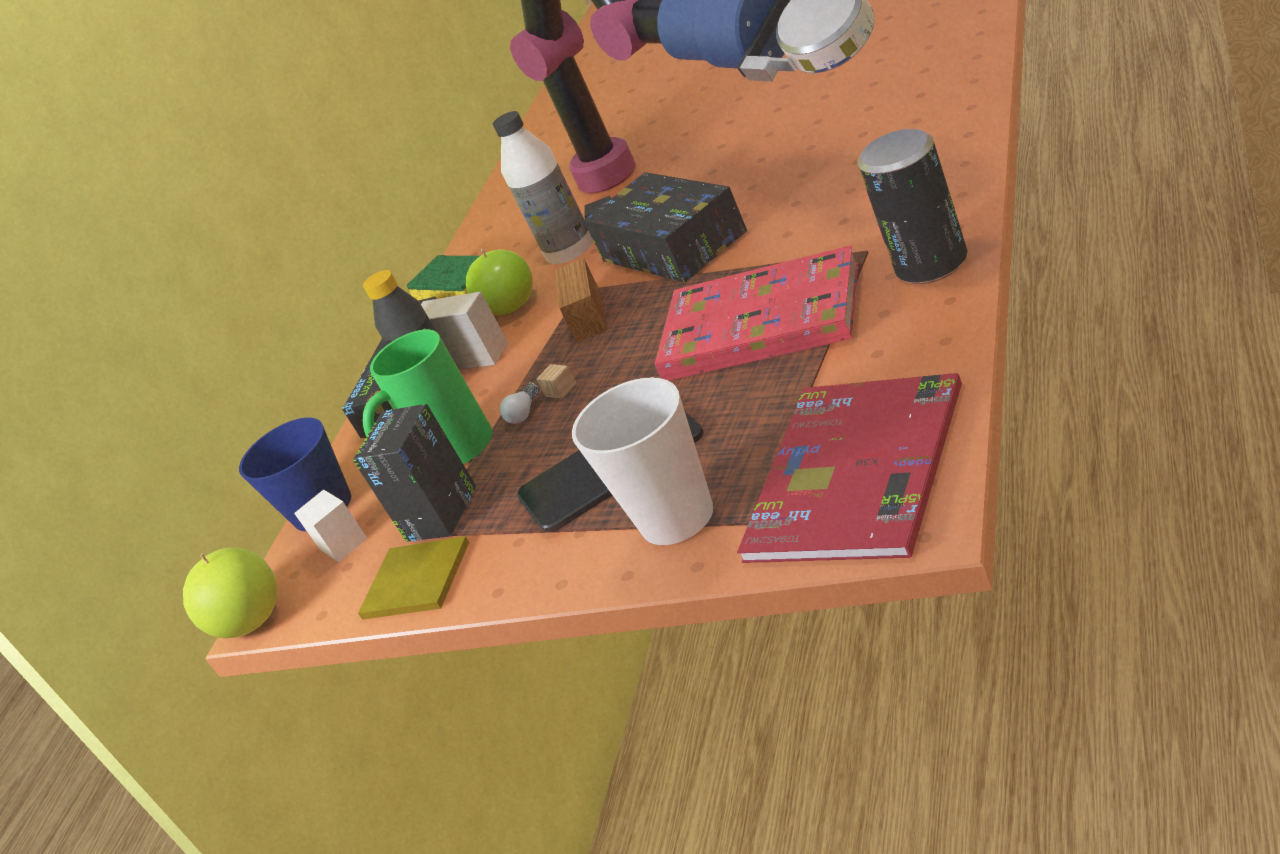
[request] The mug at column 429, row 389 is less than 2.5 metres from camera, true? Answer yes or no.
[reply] Yes.
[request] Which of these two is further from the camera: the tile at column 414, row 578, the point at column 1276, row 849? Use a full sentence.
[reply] Ranking the tile at column 414, row 578 and the point at column 1276, row 849 by depth, the farther comes out as the point at column 1276, row 849.
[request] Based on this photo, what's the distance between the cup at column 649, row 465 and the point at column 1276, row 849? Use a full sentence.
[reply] The point at column 1276, row 849 lies at a distance from the cup at column 649, row 465 of about 1.15 metres.
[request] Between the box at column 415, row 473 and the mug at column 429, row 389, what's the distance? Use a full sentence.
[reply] From the box at column 415, row 473 to the mug at column 429, row 389 it is 0.10 metres.
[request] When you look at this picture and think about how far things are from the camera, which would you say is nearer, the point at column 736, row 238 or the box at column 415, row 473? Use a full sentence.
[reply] Between the point at column 736, row 238 and the box at column 415, row 473, the one that comes first in depth is the box at column 415, row 473.
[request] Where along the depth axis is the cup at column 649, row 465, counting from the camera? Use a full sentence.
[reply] From the look of it, the cup at column 649, row 465 is 1.06 metres from the camera.
